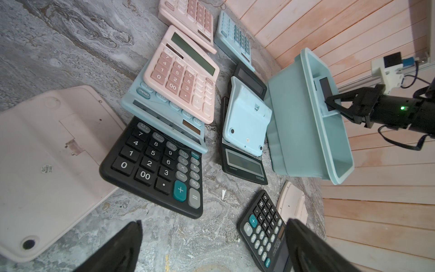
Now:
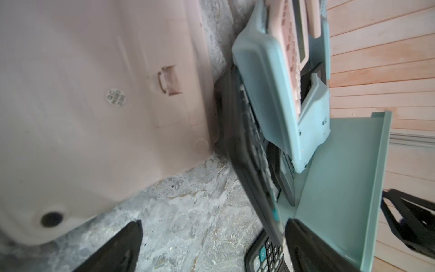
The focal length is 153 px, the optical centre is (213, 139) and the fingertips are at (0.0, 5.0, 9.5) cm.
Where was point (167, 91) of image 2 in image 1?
[75, 153]
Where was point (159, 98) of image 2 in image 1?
[71, 159]
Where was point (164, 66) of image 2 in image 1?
[67, 142]
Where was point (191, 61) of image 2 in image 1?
[85, 131]
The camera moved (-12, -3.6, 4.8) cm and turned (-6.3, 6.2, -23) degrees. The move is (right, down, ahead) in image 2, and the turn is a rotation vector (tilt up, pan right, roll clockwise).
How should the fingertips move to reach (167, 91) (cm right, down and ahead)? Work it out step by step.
In image 1: (75, 153)
Lens distortion: small
Corrected for the turn = (75, 153) rotated by (6.3, -6.2, 23) degrees = (49, 71)
Shift in x = 49 - 167 = -118 px
Pixels from centre = 49 - 213 = -164 px
Depth = (focal length × move right - pixels from centre × move ahead) / shift = (153 × (-12) - (-164) × 4.8) / (-118) = (-1836 - (-787.2)) / (-118) = -1048.8 / (-118) = 8.9 cm
Right of the camera ≈ -2.7 cm
Down from the camera ≈ -2.6 cm
From the fingertips = (right, down, depth) - fingertips = (-2.7, -2.6, 8.9) - (0.0, 5.0, 9.5) = (-2.7, -7.6, -0.6) cm
Between the fingers? no
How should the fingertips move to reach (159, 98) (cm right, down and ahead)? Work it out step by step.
In image 1: (71, 159)
Lens distortion: small
Corrected for the turn = (71, 159) rotated by (6.3, -6.2, 23) degrees = (42, 76)
Shift in x = 42 - 159 = -117 px
Pixels from centre = 42 - 213 = -171 px
Depth = (focal length × move right - pixels from centre × move ahead) / shift = (153 × (-12) - (-171) × 4.8) / (-117) = (-1836 - (-820.8)) / (-117) = -1015.2 / (-117) = 8.7 cm
Right of the camera = (x - centre x) × depth / focal length = (159 - 213) × 8.7 / 153 = -3.1 cm
Down from the camera = (y - centre y) × depth / focal length = (98 - 139) × 8.7 / 153 = -2.3 cm
From the fingertips = (right, down, depth) - fingertips = (-3.1, -2.3, 8.7) - (0.0, 5.0, 9.5) = (-3.1, -7.3, -0.8) cm
Between the fingers? no
